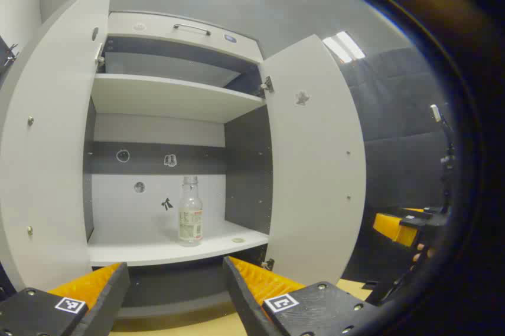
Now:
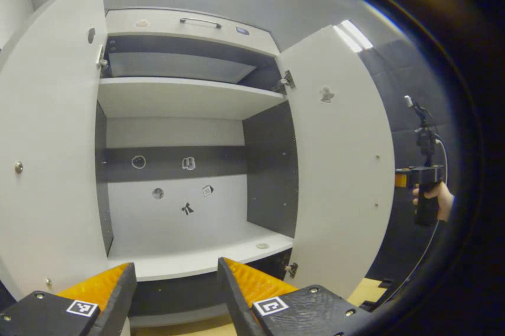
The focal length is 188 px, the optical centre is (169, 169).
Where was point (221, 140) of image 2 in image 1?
[203, 141]
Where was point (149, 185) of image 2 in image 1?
[131, 179]
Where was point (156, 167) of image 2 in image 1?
[139, 161]
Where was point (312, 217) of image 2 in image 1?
[286, 212]
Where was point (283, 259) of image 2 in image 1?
[260, 255]
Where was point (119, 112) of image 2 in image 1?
[109, 108]
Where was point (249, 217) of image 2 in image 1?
[227, 215]
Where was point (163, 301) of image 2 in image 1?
[141, 293]
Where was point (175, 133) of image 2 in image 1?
[160, 131]
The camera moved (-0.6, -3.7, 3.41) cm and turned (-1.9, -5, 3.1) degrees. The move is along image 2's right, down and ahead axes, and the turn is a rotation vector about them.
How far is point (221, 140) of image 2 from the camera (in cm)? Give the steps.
Match in image 1: (203, 141)
Lens distortion: small
Without the rotation = (203, 141) rotated by (1.9, 5, -3.1) degrees = (219, 132)
Shift in y = 132 - 140 = -8 px, too small to triangulate
Depth: about 64.2 cm
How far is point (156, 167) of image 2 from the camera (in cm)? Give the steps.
Match in image 1: (139, 161)
Lens distortion: small
Without the rotation = (139, 161) rotated by (1.9, 5, -3.1) degrees = (155, 156)
Shift in y = 156 - 167 = -11 px
Pixels from centre = 156 - 169 = -13 px
Depth = (focal length * move down - pixels from centre * move ahead) / shift = (188 * (-3.7) - (-13) * 3.41) / (-11) = (-695.6 - (-44.33)) / (-11) = -651.27 / (-11) = 59.2 cm
